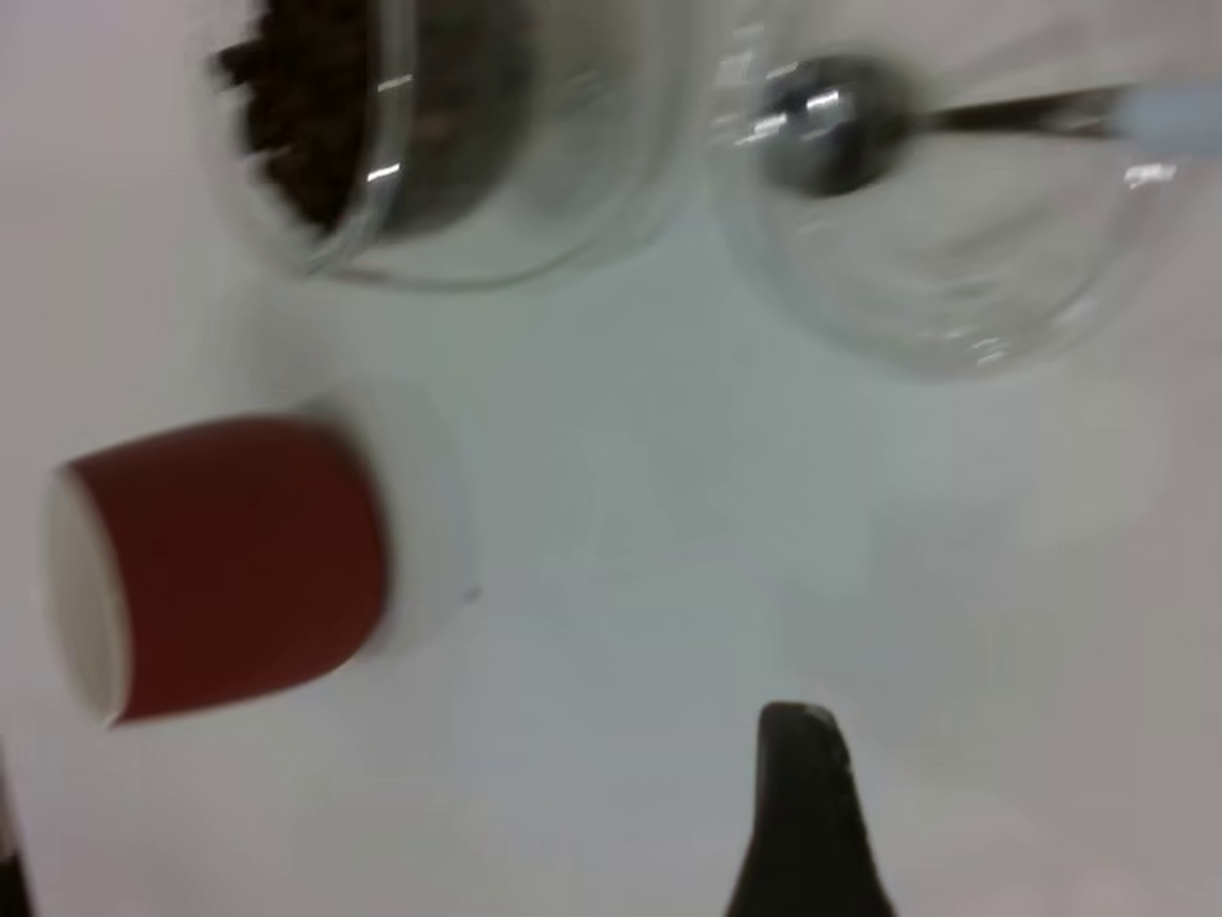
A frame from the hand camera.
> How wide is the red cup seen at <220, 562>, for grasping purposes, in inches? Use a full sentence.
The breadth of the red cup seen at <220, 562> is about 4.5in.
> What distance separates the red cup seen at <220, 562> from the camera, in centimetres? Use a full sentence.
From the lens, the red cup seen at <220, 562> is about 34.6cm away.
